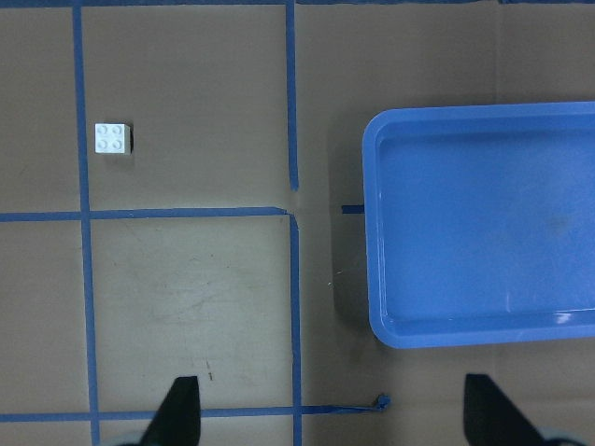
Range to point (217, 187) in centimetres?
It's 50.4cm away.
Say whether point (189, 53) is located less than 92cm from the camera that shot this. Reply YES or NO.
YES.
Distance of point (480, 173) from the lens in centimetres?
50.6cm from the camera.
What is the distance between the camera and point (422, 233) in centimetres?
Point (422, 233) sits about 51.0cm away.
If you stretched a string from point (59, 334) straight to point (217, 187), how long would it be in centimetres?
Looks like 25.4cm.
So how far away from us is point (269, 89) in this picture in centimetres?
Roughly 49.9cm from the viewpoint.
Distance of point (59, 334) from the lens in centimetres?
50.9cm.
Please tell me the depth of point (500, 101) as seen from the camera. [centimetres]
Maybe 50.4cm.
